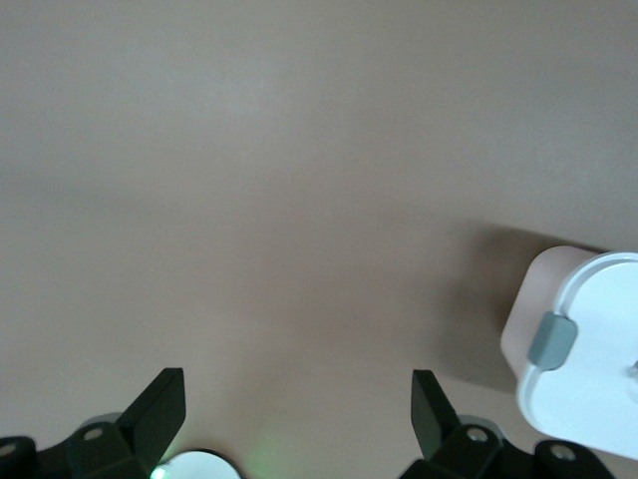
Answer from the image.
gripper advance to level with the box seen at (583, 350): 0.259 m
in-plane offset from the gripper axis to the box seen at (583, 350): Right 0.303 m, down 0.080 m
